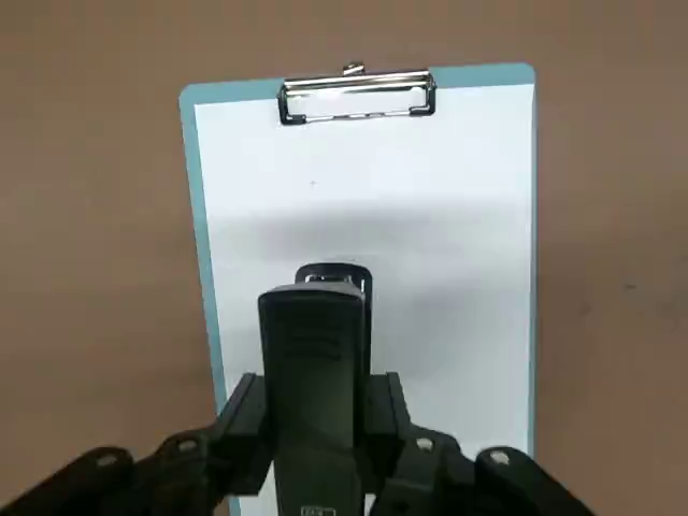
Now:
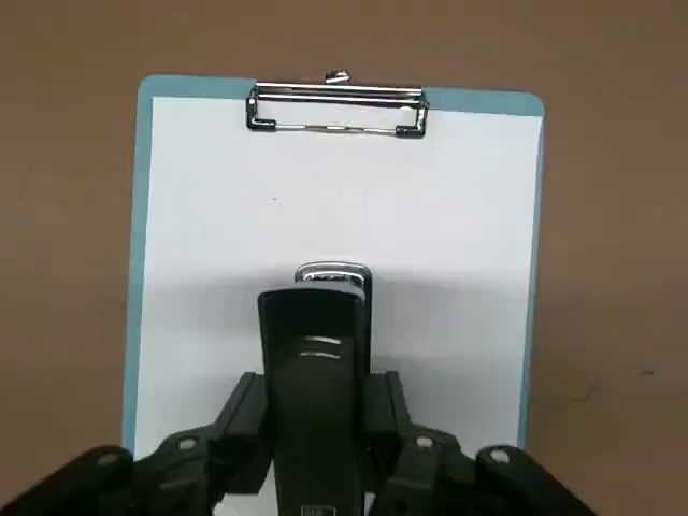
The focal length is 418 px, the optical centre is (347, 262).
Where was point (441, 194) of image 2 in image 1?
[452, 162]
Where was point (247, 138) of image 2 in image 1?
[282, 132]
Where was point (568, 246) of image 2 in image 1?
[561, 194]
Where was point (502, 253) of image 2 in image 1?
[507, 206]
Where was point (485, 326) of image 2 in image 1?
[497, 267]
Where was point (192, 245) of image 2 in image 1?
[248, 230]
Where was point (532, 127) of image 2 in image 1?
[526, 94]
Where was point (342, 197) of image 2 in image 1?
[369, 174]
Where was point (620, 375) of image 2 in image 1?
[608, 294]
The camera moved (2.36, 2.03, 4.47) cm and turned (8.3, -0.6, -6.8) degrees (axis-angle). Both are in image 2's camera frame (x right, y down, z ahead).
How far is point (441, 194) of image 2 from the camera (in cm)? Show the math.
Match in image 1: (452, 162)
Lens distortion: small
With the camera's turn undone = (452, 162) rotated by (-8.3, 0.6, 6.8) degrees = (462, 237)
Shift in y = 237 - 194 = 43 px
Pixels from centre = 237 - 262 = -25 px
Depth = (focal length * move down - pixels from centre * move ahead) / shift = (418 * 2.03 - (-25) * 4.47) / 43 = (848.54 - (-111.75)) / 43 = 960.29 / 43 = 22.3 cm
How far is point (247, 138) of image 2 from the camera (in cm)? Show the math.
Match in image 1: (282, 132)
Lens distortion: small
With the camera's turn undone = (282, 132) rotated by (-8.3, 0.6, 6.8) degrees = (300, 190)
Shift in x = 300 - 247 = 53 px
Pixels from centre = 300 - 347 = -47 px
Depth = (focal length * move right - pixels from centre * move ahead) / shift = (418 * 2.36 - (-47) * 4.47) / 53 = (986.48 - (-210.09)) / 53 = 1196.57 / 53 = 22.6 cm
